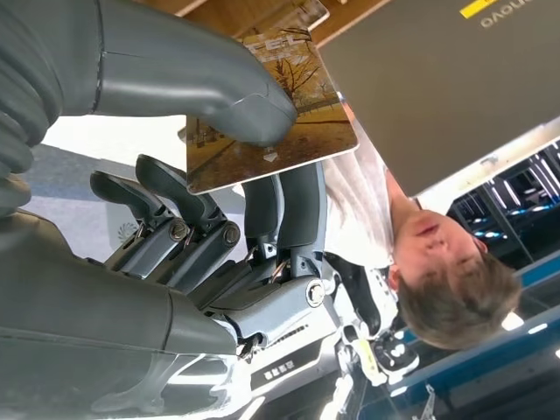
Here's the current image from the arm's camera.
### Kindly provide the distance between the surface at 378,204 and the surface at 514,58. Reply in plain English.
The segment joining the surface at 378,204 and the surface at 514,58 has a length of 0.39m.

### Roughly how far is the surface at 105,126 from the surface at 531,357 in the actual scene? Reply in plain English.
The distance of the surface at 105,126 from the surface at 531,357 is about 4.18m.

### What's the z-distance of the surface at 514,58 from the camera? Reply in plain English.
The z-distance from the camera to the surface at 514,58 is 0.34m.

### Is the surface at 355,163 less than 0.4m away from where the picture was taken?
Nope.

